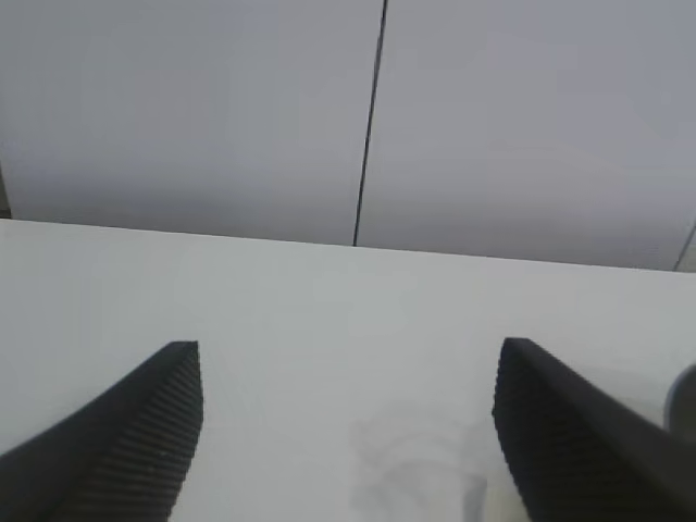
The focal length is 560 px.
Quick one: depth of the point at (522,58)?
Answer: About 57.0 cm.
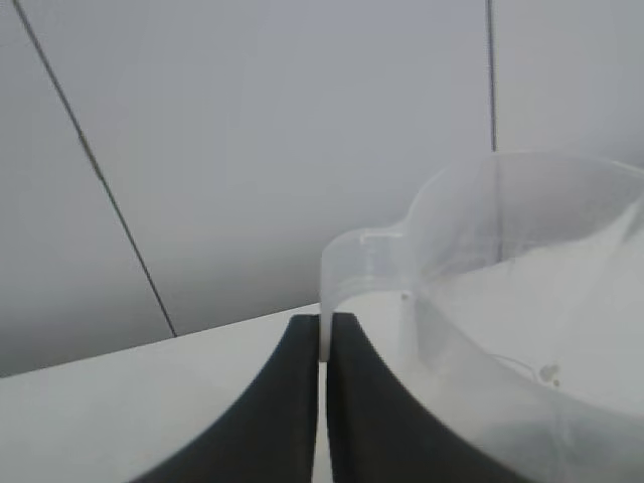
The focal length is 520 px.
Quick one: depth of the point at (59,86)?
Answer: About 45.8 cm.
